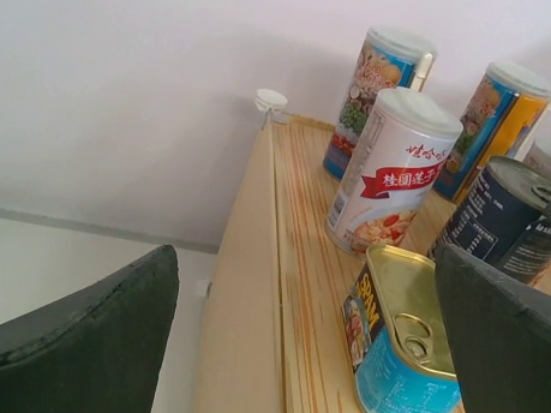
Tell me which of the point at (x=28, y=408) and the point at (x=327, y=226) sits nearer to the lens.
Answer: The point at (x=28, y=408)
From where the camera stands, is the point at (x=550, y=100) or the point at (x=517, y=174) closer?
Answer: The point at (x=517, y=174)
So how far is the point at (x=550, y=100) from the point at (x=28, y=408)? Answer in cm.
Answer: Approximately 48.1 cm
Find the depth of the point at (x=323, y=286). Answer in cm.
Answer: Approximately 32.0 cm
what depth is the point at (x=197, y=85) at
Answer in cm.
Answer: Approximately 62.3 cm
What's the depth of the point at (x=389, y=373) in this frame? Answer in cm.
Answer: Approximately 22.4 cm
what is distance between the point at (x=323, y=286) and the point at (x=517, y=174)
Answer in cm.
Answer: Approximately 15.7 cm
